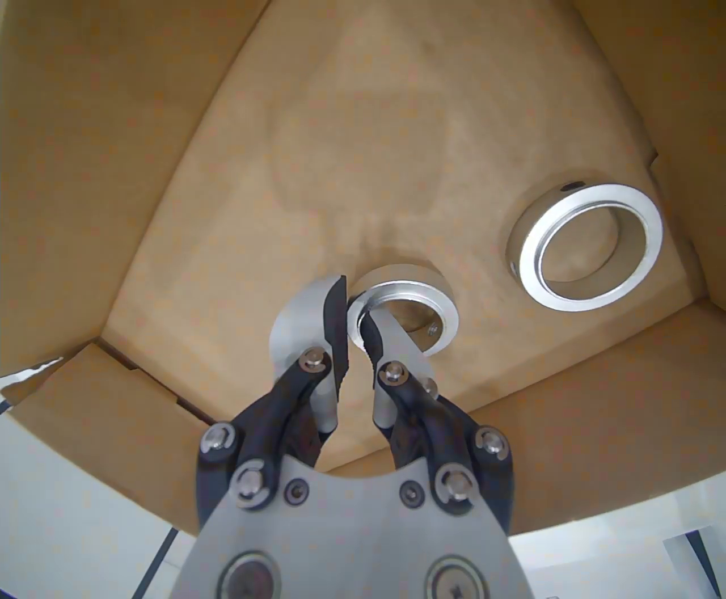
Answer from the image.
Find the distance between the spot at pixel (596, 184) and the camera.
~8.5 cm

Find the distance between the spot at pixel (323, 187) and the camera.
~11.2 cm

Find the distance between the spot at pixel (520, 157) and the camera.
~9.4 cm

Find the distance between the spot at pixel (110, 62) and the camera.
~6.7 cm

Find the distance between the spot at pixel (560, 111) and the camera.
~8.5 cm

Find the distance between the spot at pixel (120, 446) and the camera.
~17.1 cm

